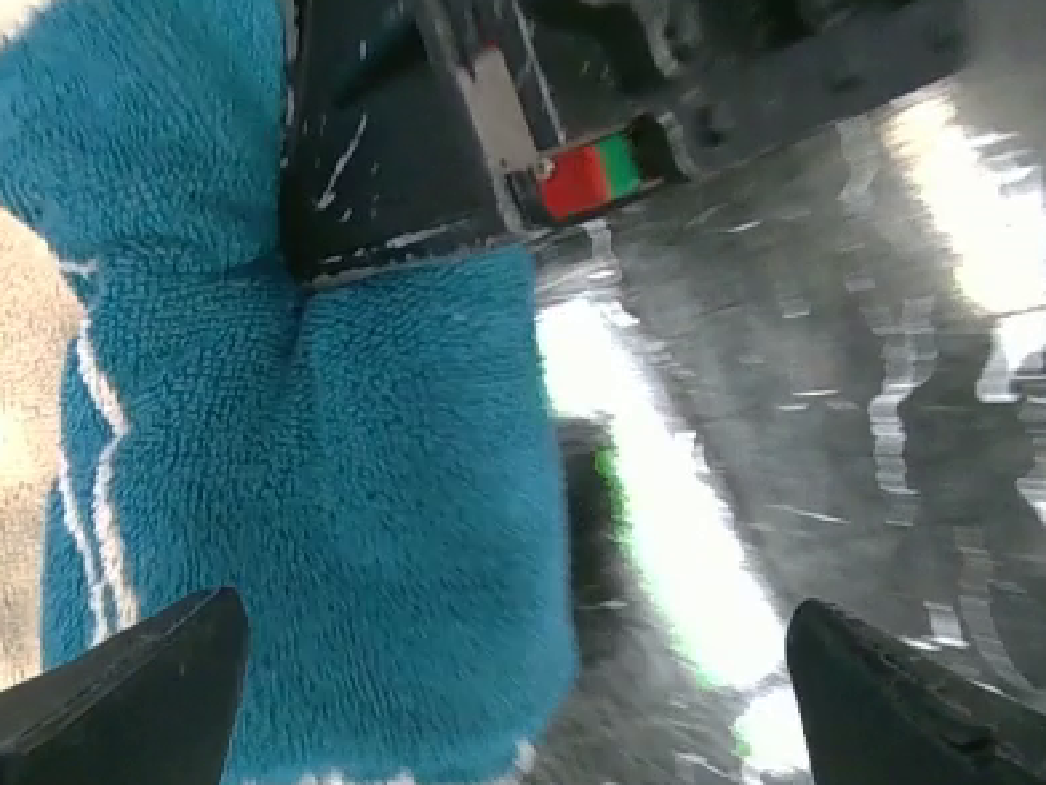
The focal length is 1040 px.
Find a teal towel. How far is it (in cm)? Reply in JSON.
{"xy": [332, 455], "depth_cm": 15.9}
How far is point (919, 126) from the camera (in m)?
0.222
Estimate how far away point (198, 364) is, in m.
0.154
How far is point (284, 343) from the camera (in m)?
0.159
